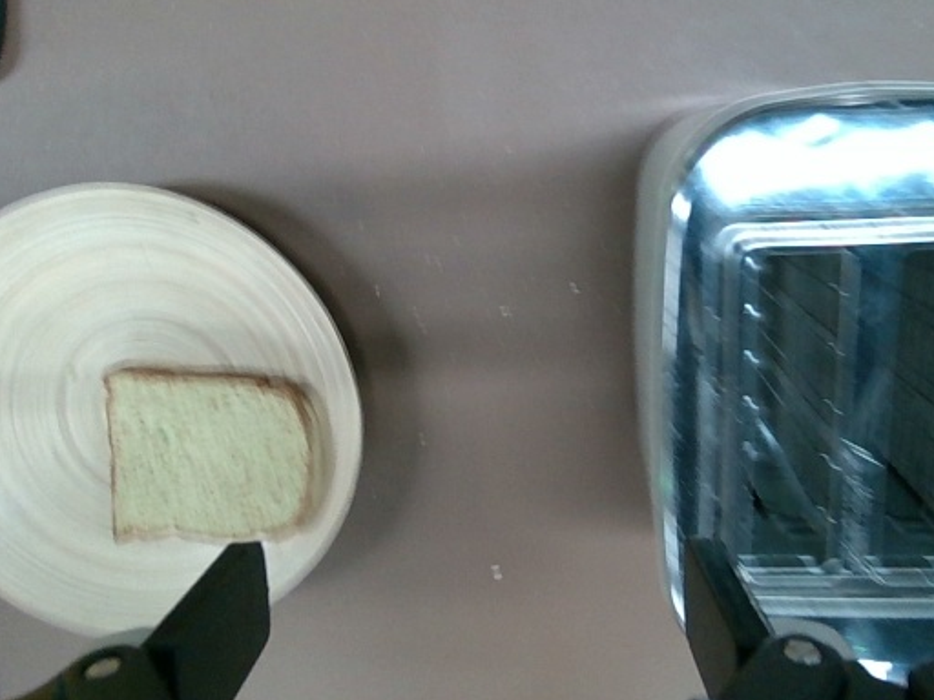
In gripper coordinates, the vertical delta from the gripper's pointing axis to the plate at pixel x=86, y=281 is 3.3 centimetres up.
To bring the tool in line with the bread at pixel x=212, y=447, nudge it left.
Aligning the TCP with the plate at pixel x=86, y=281 requires a shift to the left.
